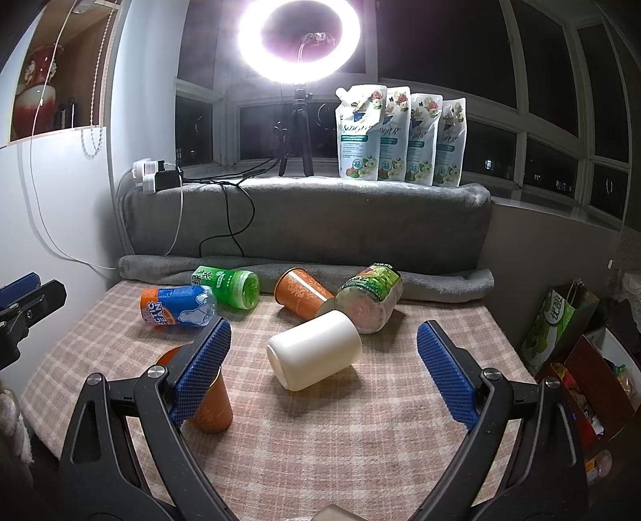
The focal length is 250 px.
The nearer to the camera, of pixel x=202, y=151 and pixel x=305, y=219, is pixel x=305, y=219.
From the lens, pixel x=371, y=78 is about 36.0 inches away.
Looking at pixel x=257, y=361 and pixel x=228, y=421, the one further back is pixel x=257, y=361.
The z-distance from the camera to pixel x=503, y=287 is 17.9 inches.
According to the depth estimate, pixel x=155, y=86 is 19.8 inches from the camera.
